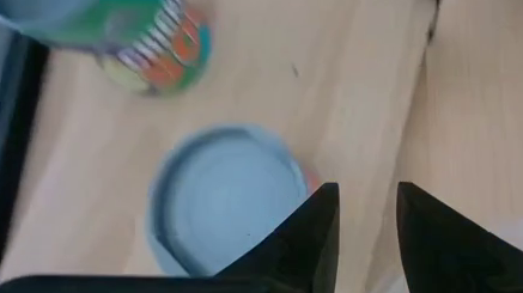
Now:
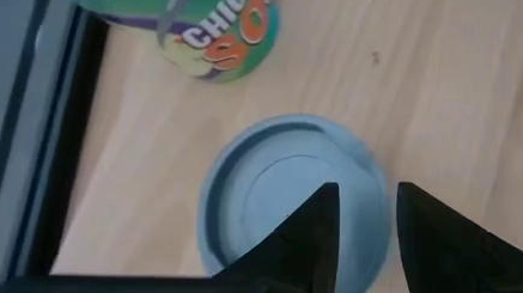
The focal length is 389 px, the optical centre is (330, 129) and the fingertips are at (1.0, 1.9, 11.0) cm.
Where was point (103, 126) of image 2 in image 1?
[47, 139]
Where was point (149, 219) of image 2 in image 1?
[96, 223]
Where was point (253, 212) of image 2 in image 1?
[197, 212]
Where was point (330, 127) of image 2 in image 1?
[259, 133]
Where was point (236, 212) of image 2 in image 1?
[182, 213]
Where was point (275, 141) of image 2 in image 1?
[213, 147]
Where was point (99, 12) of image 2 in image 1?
[39, 38]
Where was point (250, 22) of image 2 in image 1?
[182, 44]
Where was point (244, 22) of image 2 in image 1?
[176, 44]
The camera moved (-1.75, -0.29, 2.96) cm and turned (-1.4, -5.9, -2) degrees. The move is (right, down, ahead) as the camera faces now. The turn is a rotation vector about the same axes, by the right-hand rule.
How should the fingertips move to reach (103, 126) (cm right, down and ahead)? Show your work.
Same point in image 1: (47, 139)
Lens distortion: small
With the camera's turn undone = (47, 139) rotated by (1.4, 5.9, 2) degrees = (104, 121)
Disparity in y = 121 - 126 = -5 px, too small to triangulate
Depth ≈ 26.5 cm
Right of the camera ≈ -15.6 cm
Down from the camera ≈ -0.3 cm
From the fingertips = (right, down, depth) - fingertips = (-15.6, -0.3, 26.5) - (1.0, 1.9, 11.0) = (-16.6, -2.2, 15.5) cm
Would closing now pinch that exact spot? no
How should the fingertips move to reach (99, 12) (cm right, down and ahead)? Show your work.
Same point in image 1: (39, 38)
Lens distortion: small
With the camera's turn undone = (39, 38) rotated by (1.4, 5.9, 2) degrees = (99, 26)
Disparity in y = 26 - 12 = 14 px
Pixels from centre = 26 - 129 = -103 px
Depth = (focal length * move down - pixels from centre * move ahead) / disparity = (389 * (-0.29) - (-103) * 2.96) / 14 = (-112.81 - (-304.88)) / 14 = 192.07 / 14 = 13.7 cm
Right of the camera = (x - centre x) * depth / focal length = (99 - 330) * 13.7 / 389 = -8.1 cm
Down from the camera = (y - centre y) * depth / focal length = (12 - 129) * 13.7 / 389 = -4.1 cm
From the fingertips = (right, down, depth) - fingertips = (-8.1, -4.1, 13.7) - (1.0, 1.9, 11.0) = (-9.1, -6.0, 2.7) cm
Would closing now pinch that exact spot? no
